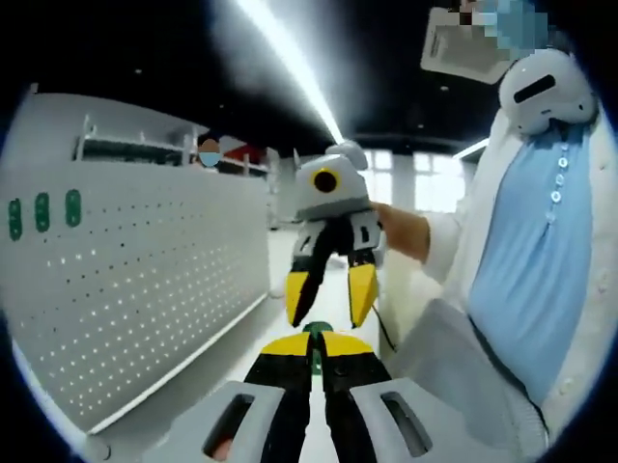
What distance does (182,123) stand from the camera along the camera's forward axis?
8.207ft

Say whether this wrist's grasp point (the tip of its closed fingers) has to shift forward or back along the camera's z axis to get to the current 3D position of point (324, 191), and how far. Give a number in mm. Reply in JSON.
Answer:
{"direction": "forward", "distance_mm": 80}

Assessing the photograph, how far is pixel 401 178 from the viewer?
472.7 centimetres

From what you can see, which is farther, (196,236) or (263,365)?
(196,236)

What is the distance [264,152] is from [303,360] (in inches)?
219.50

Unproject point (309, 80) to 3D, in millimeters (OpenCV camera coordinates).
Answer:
(-36, -2007, 2101)

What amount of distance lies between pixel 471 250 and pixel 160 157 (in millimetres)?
3306

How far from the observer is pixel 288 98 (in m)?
2.723

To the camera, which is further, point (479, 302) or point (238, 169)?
point (238, 169)

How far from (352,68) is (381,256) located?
2.806 m

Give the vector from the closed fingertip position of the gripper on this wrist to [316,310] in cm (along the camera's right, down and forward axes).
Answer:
(1.4, 16.1, 43.5)

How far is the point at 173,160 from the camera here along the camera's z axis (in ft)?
7.998

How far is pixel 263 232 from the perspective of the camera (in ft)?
2.025

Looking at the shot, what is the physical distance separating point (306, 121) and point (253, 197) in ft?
12.335

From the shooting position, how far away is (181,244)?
1.020 feet

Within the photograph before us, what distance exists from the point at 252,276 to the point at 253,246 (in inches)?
3.39

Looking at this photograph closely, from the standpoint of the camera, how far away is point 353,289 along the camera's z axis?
0.144m

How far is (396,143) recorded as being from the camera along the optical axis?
15.002ft

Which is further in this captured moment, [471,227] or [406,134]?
[406,134]

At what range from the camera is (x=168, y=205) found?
27.7 centimetres

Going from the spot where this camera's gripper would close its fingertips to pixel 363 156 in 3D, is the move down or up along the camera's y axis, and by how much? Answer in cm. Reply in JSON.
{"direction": "up", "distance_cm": 14.0}

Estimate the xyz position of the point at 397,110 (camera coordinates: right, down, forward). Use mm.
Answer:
(1512, -2229, 2930)

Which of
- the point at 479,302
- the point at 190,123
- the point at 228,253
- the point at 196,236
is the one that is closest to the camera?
the point at 479,302

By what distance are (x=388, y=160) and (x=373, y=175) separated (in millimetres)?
572

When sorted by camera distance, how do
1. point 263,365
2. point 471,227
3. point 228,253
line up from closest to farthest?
point 263,365, point 471,227, point 228,253

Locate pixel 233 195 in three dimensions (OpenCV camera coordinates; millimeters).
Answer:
(-188, -96, 457)

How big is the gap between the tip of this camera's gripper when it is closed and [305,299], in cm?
3.5
